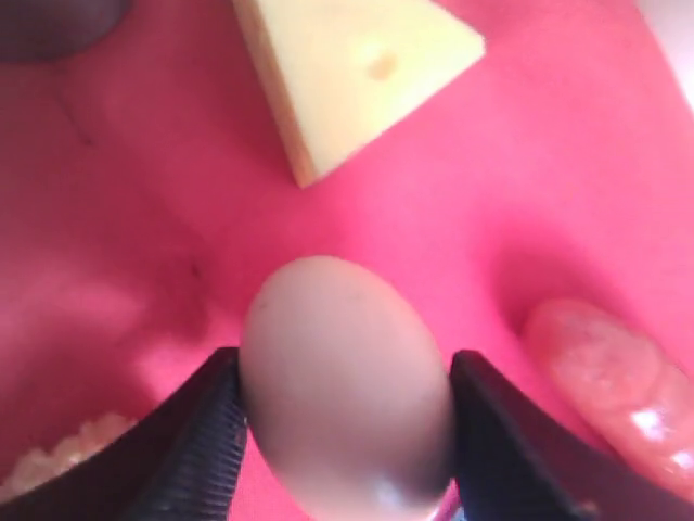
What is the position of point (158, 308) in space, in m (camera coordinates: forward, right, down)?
(0.133, -0.046, 0.017)

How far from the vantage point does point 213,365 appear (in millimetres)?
105

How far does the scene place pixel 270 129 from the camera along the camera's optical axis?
0.139 metres

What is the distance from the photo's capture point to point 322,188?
142 mm

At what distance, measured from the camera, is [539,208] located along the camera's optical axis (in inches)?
5.99

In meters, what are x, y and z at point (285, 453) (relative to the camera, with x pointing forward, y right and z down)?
(0.095, -0.010, 0.038)

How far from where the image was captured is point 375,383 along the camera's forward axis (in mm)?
94

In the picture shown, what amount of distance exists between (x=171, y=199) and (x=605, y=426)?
125 millimetres

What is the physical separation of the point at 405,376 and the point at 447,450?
16mm

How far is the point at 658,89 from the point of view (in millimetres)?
155

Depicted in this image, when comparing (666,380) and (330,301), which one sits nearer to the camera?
(330,301)

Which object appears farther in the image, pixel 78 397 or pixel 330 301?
pixel 78 397

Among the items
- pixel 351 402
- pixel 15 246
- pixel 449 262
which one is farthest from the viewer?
pixel 449 262

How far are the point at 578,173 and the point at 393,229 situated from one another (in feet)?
0.185

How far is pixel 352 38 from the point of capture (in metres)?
0.114

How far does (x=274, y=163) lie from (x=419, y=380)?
0.069m

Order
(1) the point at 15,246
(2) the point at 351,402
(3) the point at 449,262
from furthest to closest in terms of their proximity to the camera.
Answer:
1. (3) the point at 449,262
2. (1) the point at 15,246
3. (2) the point at 351,402

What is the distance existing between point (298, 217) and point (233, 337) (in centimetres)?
3.5

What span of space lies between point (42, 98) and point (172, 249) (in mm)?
47

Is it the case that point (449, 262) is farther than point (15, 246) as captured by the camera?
Yes

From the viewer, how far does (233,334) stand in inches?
5.37

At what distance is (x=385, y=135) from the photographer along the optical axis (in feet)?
0.475

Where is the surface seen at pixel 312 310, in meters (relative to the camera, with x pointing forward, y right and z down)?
(0.101, -0.006, 0.014)
